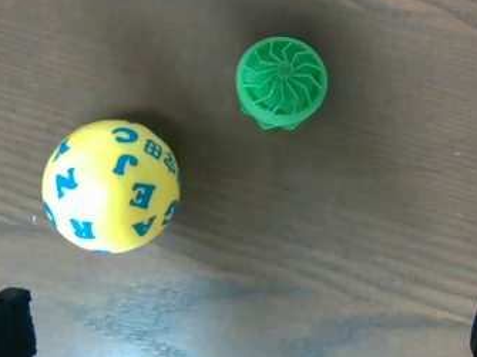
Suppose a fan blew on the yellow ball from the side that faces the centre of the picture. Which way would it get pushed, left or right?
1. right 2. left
2

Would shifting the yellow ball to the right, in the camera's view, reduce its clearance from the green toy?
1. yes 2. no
1

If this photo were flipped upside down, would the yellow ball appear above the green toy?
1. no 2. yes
2

